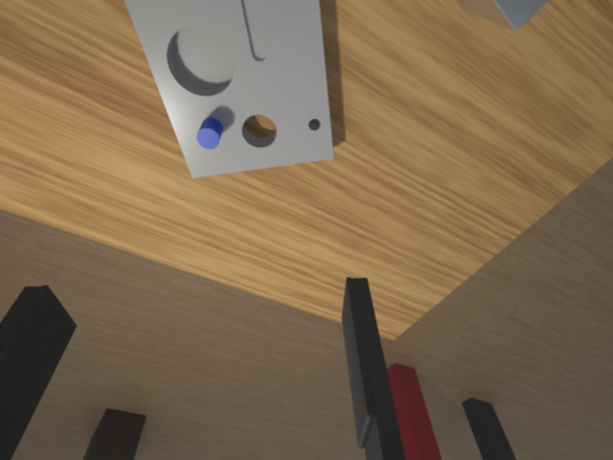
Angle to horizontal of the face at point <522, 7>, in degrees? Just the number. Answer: 0
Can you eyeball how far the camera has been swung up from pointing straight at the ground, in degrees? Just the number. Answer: 39
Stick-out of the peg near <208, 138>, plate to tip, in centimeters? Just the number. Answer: 2.3
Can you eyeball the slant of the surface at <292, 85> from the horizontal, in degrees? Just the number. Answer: 0
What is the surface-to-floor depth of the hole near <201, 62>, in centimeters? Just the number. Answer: 1.5
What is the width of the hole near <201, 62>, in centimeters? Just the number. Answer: 5.3
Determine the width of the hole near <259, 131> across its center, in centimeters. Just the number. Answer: 3.2
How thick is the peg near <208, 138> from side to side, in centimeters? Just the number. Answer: 1.9
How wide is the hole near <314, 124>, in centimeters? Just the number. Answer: 1.1
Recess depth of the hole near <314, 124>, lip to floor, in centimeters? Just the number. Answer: 1.5
